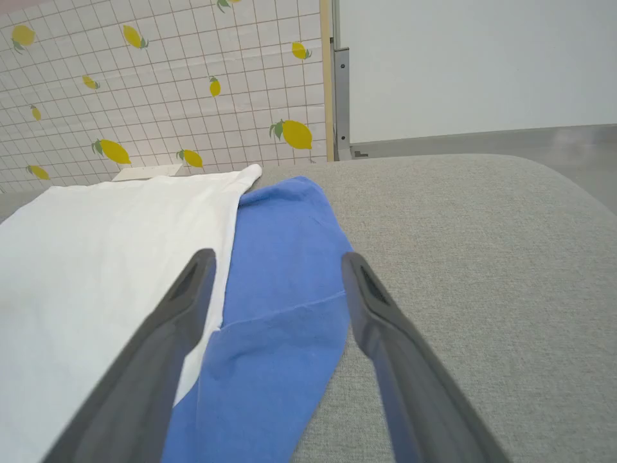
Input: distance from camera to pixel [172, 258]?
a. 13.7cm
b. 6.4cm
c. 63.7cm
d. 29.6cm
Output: d.
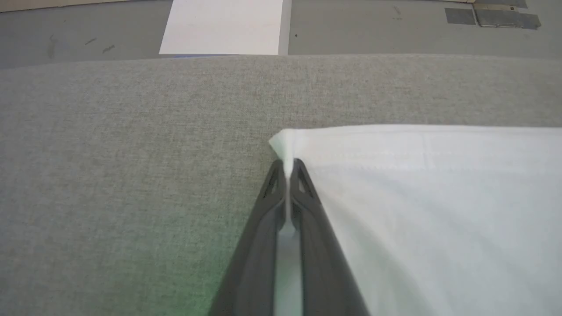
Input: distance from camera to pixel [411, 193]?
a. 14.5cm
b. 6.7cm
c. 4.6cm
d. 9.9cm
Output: d.
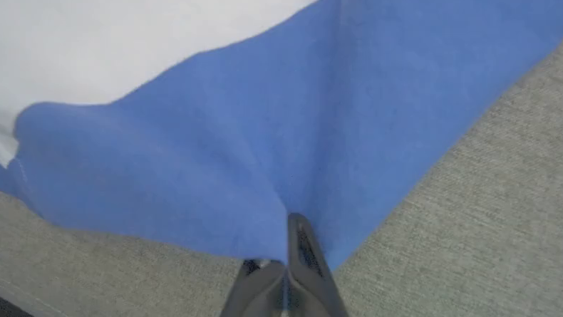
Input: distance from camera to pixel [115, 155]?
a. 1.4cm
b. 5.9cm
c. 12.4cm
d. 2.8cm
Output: c.
